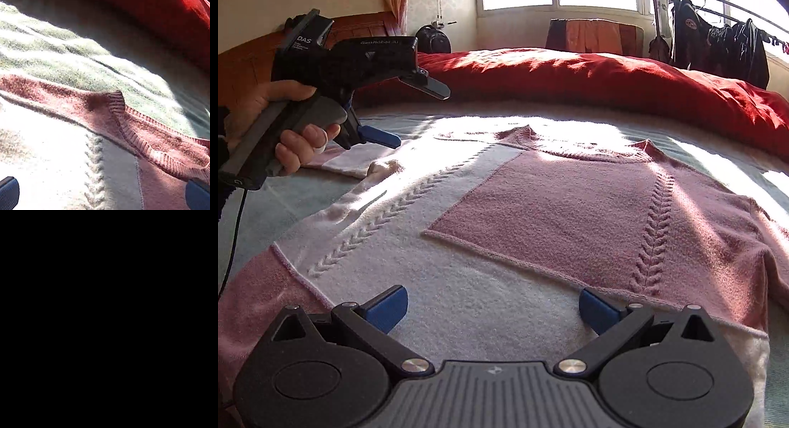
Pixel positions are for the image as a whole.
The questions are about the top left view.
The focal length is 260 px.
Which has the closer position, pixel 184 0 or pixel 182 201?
pixel 182 201

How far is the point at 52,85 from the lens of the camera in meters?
0.269

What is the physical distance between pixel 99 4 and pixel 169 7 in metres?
0.161

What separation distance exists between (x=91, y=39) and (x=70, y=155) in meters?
0.244

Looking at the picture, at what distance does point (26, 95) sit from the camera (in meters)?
0.238

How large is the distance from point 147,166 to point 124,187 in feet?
0.168

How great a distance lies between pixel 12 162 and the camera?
7.28 inches

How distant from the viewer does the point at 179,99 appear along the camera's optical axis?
462mm

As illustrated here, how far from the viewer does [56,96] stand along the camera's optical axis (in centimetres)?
26.4

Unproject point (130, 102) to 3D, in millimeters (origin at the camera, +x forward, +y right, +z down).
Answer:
(352, 35, -3)

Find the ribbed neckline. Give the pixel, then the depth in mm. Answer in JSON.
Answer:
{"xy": [161, 142], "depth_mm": 332}

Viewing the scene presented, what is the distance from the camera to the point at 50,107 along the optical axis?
0.249m

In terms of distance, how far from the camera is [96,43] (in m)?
0.413

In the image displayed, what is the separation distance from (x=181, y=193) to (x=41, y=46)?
25.4 cm

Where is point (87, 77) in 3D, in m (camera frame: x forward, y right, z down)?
(0.334, -0.022, -0.036)

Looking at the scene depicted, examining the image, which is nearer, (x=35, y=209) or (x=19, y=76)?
(x=35, y=209)

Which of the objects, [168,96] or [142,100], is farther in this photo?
[168,96]

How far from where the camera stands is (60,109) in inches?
10.02
